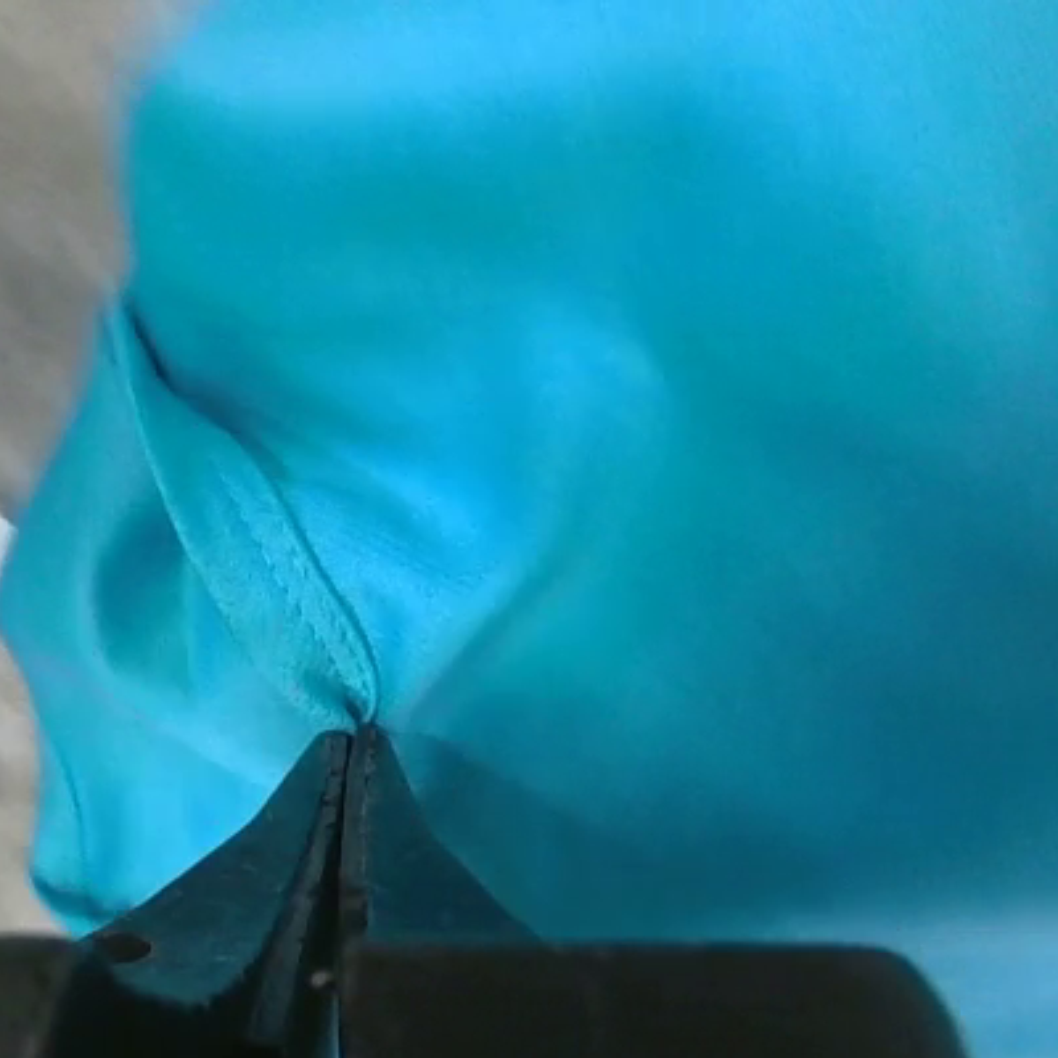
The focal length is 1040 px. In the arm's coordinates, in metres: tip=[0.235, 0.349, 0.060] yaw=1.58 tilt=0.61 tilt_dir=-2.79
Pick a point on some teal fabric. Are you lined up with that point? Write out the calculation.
Teal fabric: pixel (665, 408)
Going straight down, the gripper lands at: (386, 707)
Offset right in the picture: about 0.040 m
Offset up in the picture: about 0.047 m
Picture right, in the arm's axes = (cos(yaw), sin(yaw)) = (cos(1.58), sin(1.58)) = (-0.009, 1.000)
Picture up, in the arm's axes = (-sin(yaw), cos(yaw)) = (-1.000, -0.009)
Move = offset right * picture right + offset up * picture up = 0.040 * (-0.009, 1.000) + 0.047 * (-1.000, -0.009) = (-0.047, 0.040) m
Goal = tip + move = (0.235, 0.349) + (-0.047, 0.040) = (0.188, 0.389) m
Distance to move = sqrt((-0.047)^2 + 0.040^2) = 0.062 m
Lined up (within 0.02 m)? 0.062 >= 0.02, so no
